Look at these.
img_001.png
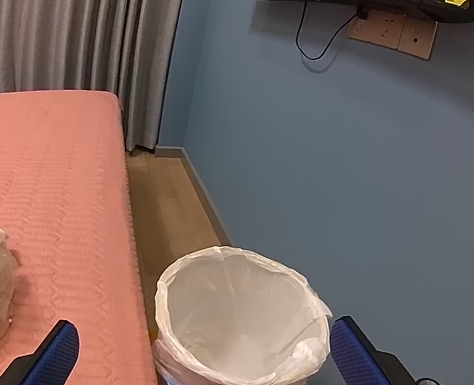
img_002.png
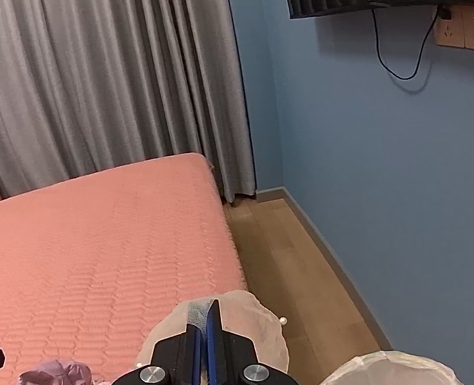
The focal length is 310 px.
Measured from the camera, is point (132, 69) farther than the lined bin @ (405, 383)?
yes
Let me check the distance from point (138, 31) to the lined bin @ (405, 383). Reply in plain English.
Looks like 163.4 cm.
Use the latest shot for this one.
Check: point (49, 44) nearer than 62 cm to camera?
no
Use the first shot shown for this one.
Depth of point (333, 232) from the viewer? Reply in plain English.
It's 71.3 cm away.
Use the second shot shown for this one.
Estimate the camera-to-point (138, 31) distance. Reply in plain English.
The depth is 134.5 cm.
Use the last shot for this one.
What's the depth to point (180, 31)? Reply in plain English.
It's about 141.0 cm away.
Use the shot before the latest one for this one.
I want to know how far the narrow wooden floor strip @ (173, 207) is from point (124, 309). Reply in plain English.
111.9 cm
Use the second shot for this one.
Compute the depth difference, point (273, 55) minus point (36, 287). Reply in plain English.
91.5 cm.
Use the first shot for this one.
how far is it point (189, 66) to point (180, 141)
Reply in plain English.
Best guess: 47.8 cm.
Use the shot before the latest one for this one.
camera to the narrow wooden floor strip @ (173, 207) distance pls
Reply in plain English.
The depth is 144.9 cm.
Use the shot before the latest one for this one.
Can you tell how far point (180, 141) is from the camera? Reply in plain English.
About 191.1 cm.
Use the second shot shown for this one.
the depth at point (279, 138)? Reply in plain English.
I'd say 173.5 cm.
